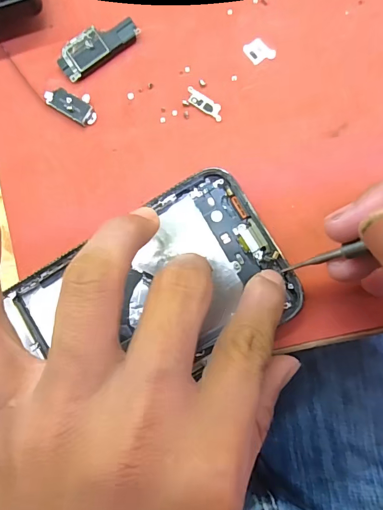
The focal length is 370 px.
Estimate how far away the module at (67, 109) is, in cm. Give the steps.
Edge pixels: (45, 91), (95, 122)
True span ≈ 2.8 cm
Span in the image = √((95 − 45)² + (122 − 91)²) = 59 px
Depth = focal length × true span ÷ span in the image = 370 × 2.8 ÷ 59 = 17.6 cm
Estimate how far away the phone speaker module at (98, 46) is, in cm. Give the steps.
Edge pixels: (61, 70), (132, 20)
True span ≈ 4.2 cm
Span in the image = √((132 − 61)² + (70 − 20)²) = 87 px
Depth = focal length × true span ÷ span in the image = 370 × 4.2 ÷ 87 = 17.9 cm
